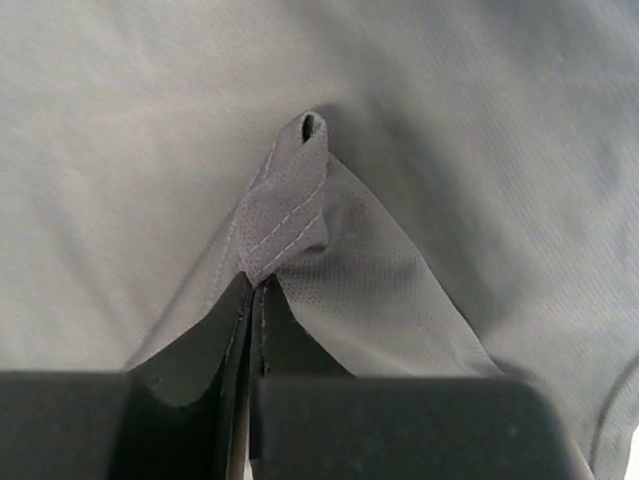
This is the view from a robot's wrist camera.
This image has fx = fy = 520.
- Identify whichever of the spot at pixel column 258, row 15 and the spot at pixel column 23, row 175 lies farther from the camera.
= spot at pixel column 23, row 175
- If I'm looking through this camera, how far away is the spot at pixel column 615, row 278, in cm? Leave out the unit.
= 17.2
- What's the distance to the spot at pixel column 589, row 385 from the camera position, in cm? Leave out the unit.
= 19.1
- The spot at pixel column 355, row 254 — depth, in cm? Leave out the unit.
= 16.3
- How far off is the spot at pixel column 258, row 15 from the spot at pixel column 615, row 31, in cm? Leave out the unit.
= 9.5
- Give me the depth of the spot at pixel column 337, row 68. Use cm. Leave out the unit.
= 14.7
- is the camera less than 6 centimetres away from the spot at pixel column 615, row 31
(yes/no)
= no
